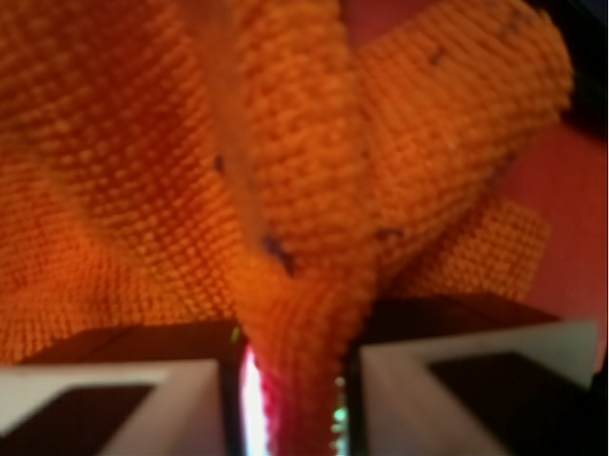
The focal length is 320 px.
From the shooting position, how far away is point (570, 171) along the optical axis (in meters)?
0.09

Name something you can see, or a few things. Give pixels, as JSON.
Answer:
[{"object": "orange woven terry cloth rag", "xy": [304, 190]}, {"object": "red plastic tray", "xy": [571, 219]}]
